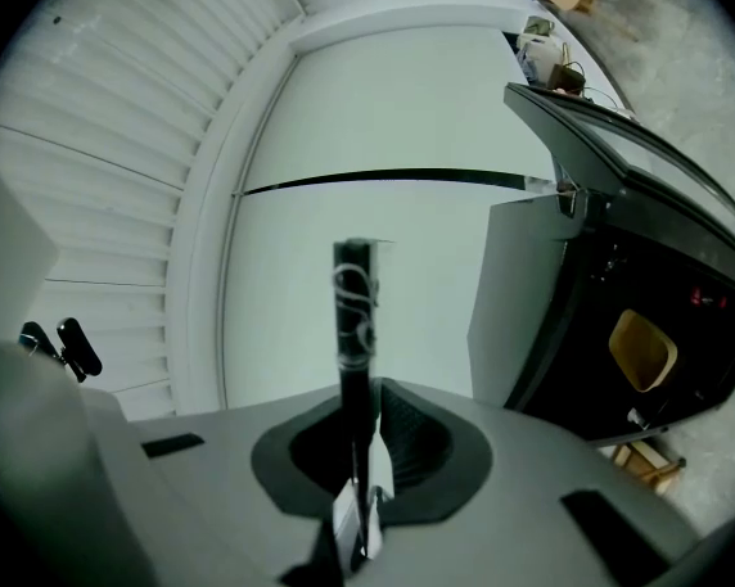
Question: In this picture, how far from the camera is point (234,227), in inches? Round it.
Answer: Roughly 49 inches.

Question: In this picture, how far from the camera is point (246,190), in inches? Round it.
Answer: Roughly 48 inches.

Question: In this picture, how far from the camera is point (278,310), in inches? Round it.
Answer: Roughly 42 inches.

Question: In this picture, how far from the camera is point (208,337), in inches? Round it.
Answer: Roughly 48 inches.

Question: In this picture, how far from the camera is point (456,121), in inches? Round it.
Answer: Roughly 29 inches.

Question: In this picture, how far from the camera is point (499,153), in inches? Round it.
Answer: Roughly 26 inches.

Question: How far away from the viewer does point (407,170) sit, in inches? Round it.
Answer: Close to 33 inches.

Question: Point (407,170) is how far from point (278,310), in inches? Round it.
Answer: My estimate is 40 inches.

